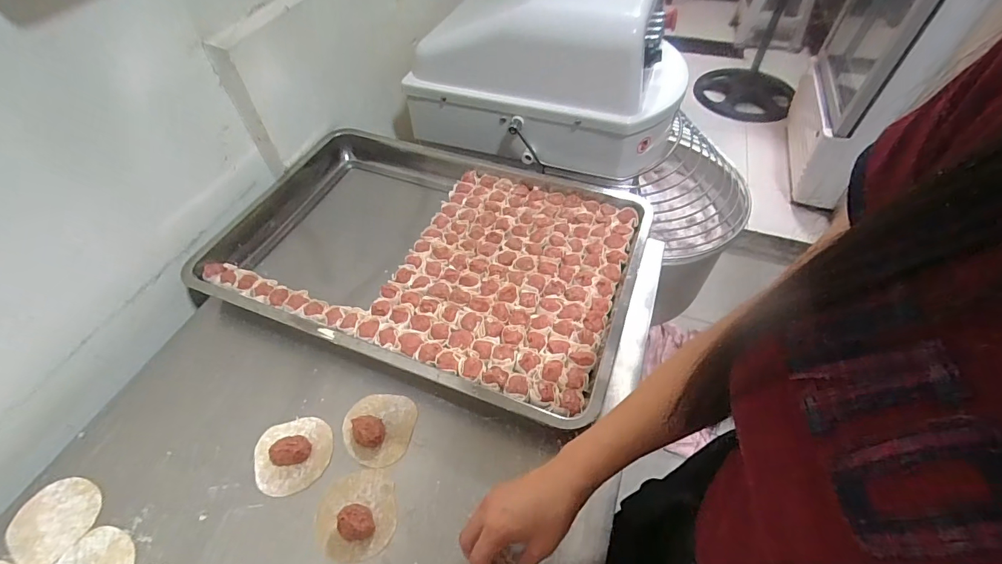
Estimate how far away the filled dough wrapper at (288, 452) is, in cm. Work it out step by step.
Endpoints: (296, 418), (296, 493)
Real span ≈ 8.4 cm
Apparent span = 493 − 418 = 75 px
Focal length ≈ 430 px
Depth = focal length × real span ÷ apparent span = 430 × 8.4 ÷ 75 = 48.2 cm
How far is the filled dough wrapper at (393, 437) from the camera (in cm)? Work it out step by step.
Endpoints: (342, 431), (414, 431)
Real span ≈ 8.3 cm
Apparent span = 414 − 342 = 72 px
Depth = focal length × real span ÷ apparent span = 430 × 8.3 ÷ 72 = 49.6 cm
